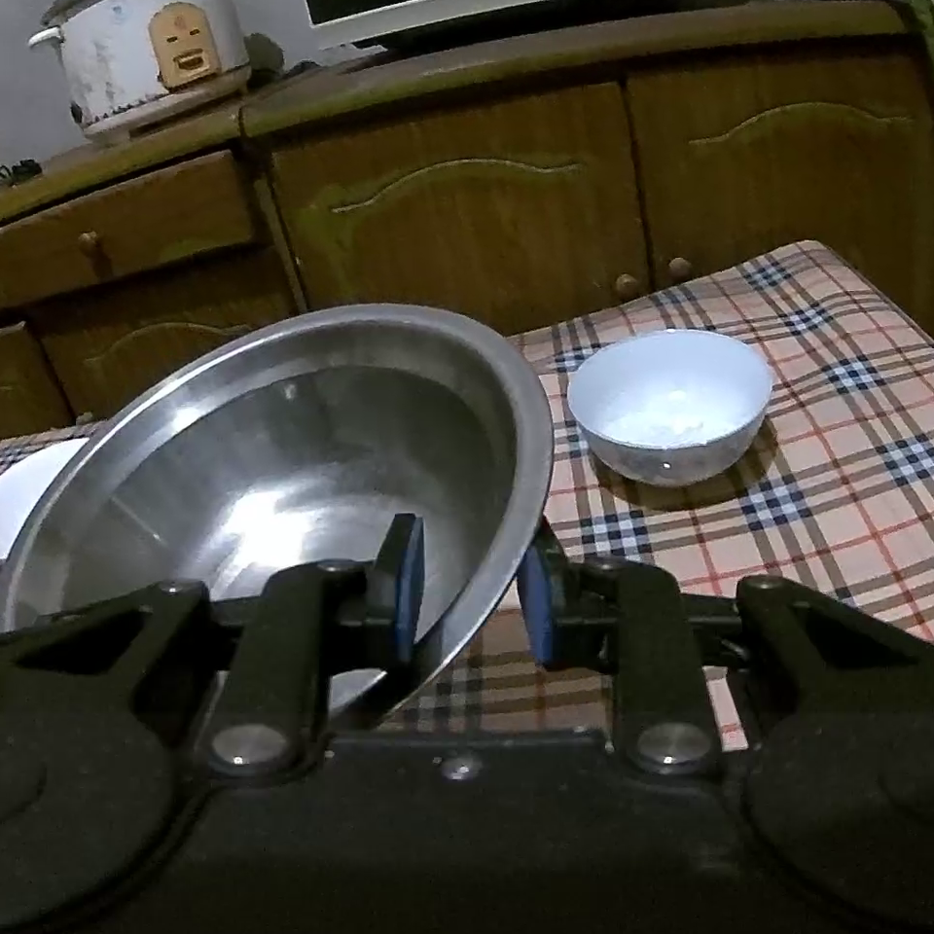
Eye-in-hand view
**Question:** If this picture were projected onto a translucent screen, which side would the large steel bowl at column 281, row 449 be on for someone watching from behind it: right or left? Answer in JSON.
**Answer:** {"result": "right"}

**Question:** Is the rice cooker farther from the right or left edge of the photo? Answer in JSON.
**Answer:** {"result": "right"}

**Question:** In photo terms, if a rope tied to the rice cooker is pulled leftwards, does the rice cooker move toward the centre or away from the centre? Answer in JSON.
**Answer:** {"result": "away from the centre"}

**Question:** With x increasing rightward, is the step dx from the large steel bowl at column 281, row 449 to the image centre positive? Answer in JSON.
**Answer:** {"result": "yes"}

